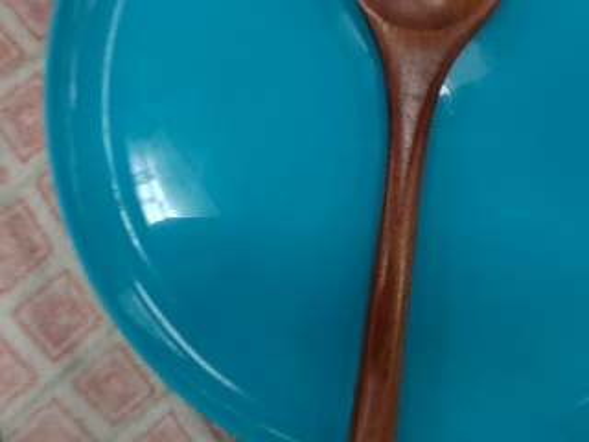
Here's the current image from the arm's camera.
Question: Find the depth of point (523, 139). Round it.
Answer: 13 cm

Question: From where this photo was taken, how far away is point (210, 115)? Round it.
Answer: 13 cm

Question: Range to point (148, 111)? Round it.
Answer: 13 cm

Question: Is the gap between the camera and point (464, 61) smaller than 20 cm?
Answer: yes

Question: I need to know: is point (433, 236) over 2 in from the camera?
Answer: yes

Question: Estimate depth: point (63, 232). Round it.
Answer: 15 cm

